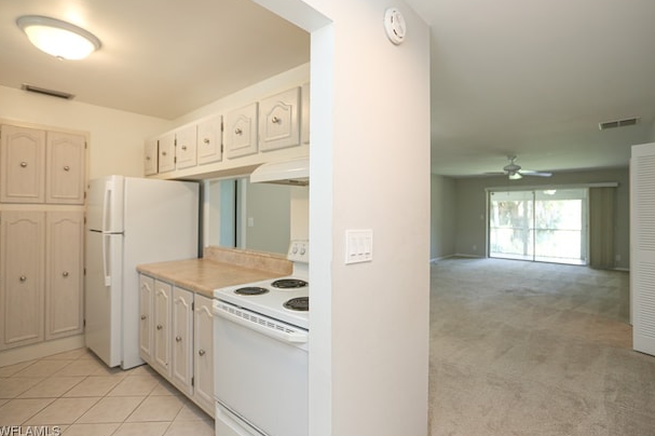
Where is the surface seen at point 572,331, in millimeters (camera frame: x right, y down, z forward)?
(2810, 1304, 3764)

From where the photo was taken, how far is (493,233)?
9752 mm

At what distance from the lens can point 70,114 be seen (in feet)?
10.8

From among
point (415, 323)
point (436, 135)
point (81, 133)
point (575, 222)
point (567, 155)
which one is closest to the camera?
point (415, 323)

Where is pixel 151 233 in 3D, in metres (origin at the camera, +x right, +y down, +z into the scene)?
(-1.61, 0.14, 3.03)

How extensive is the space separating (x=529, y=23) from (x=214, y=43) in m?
1.88

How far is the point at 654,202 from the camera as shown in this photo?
3.10 metres

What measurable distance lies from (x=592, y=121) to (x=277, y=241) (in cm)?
372

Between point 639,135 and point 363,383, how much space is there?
17.2 feet

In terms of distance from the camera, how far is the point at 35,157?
121 inches

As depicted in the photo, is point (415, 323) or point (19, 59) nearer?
point (415, 323)

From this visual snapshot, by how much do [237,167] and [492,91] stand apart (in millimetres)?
2222

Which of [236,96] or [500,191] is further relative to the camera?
[500,191]

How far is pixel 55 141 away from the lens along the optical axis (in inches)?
125

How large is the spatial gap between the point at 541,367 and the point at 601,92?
2424mm

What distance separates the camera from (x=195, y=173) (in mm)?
2959

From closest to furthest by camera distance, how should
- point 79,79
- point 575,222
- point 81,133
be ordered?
point 79,79 → point 81,133 → point 575,222

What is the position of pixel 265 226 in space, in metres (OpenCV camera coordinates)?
(-0.57, 0.07, 3.04)

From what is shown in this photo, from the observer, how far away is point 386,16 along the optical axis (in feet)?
4.76

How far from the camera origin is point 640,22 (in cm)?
176

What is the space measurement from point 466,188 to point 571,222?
278cm

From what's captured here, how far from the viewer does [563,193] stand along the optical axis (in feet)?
27.9

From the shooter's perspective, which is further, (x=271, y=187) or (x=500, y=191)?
(x=500, y=191)
